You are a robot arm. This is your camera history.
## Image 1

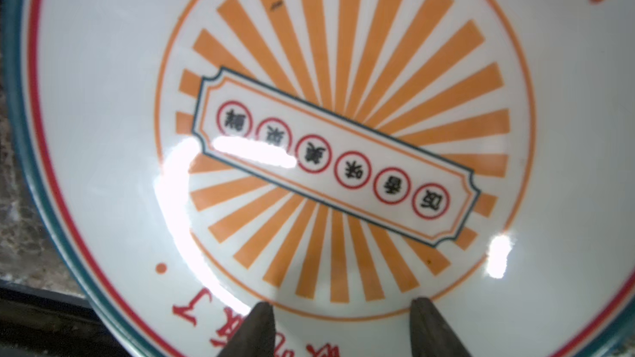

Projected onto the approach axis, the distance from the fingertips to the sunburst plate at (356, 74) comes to 3.0 centimetres.
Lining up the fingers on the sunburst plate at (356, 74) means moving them 0.5 centimetres right and 6.6 centimetres up.
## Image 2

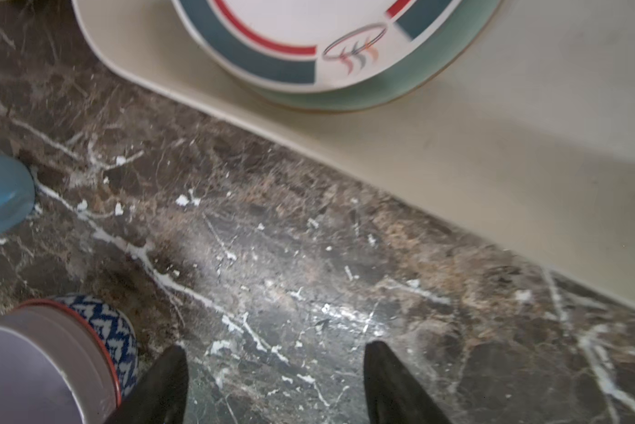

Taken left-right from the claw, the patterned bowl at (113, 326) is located 12.0 centimetres left.
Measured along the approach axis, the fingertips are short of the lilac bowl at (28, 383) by 9.4 centimetres.
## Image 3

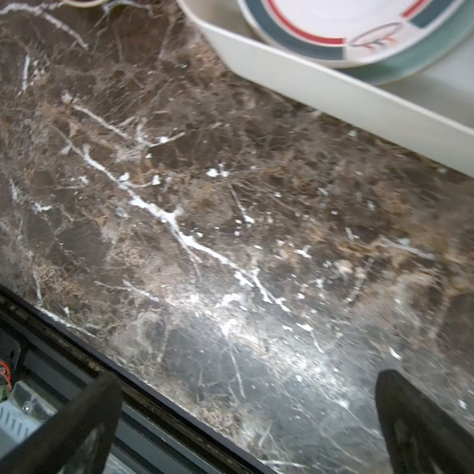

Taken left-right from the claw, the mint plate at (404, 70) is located 11.1 centimetres right.
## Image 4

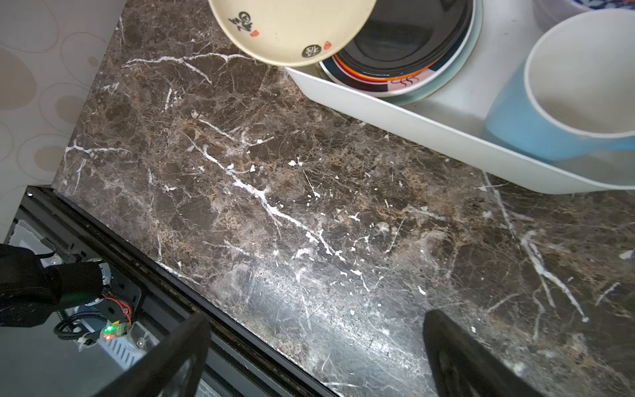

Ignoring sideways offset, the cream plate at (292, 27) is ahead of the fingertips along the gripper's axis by 18.2 centimetres.
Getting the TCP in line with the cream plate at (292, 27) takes 2.0 centimetres left and 12.4 centimetres up.
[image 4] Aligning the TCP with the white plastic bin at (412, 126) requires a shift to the right.
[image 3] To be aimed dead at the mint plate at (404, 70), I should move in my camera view up.
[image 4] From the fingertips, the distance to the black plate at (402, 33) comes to 29.3 centimetres.
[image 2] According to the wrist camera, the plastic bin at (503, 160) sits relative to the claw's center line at 1.8 centimetres up.
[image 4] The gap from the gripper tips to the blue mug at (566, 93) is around 26.0 centimetres.
